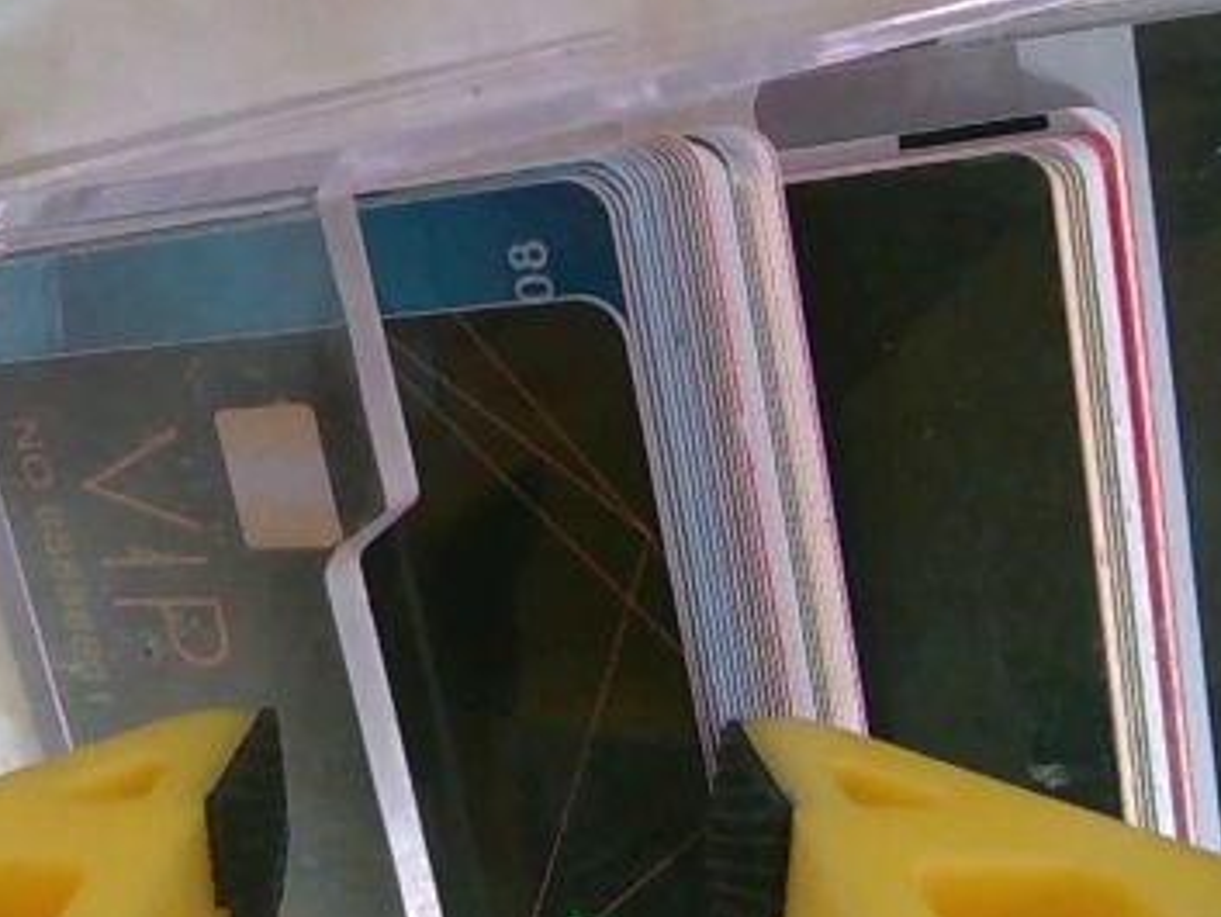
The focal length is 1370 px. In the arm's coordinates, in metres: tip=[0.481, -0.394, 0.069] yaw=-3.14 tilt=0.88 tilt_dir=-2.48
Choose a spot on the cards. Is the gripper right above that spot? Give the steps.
Cards: at (928, 448)
Spot straight below the gripper: (458, 767)
Error right in the image ≈ 0.037 m
Error up in the image ≈ 0.022 m
Image right, in the arm's axes = (cos(yaw), sin(yaw)) = (cos(-3.14), sin(-3.14)) = (-1.000, -0.002)
Image up, in the arm's axes = (-sin(yaw), cos(yaw)) = (0.002, -1.000)
Move = error right × image right + error up × image up = 0.037 × (-1.000, -0.002) + 0.022 × (0.002, -1.000) = (-0.037, -0.022) m
New position = tip + move = (0.481, -0.394) + (-0.037, -0.022) = (0.444, -0.416) m
Distance to move = √((-0.037)² + (-0.022)²) = 0.043 m
Lined up (within 0.02 m)? 0.043 ≥ 0.02, so no
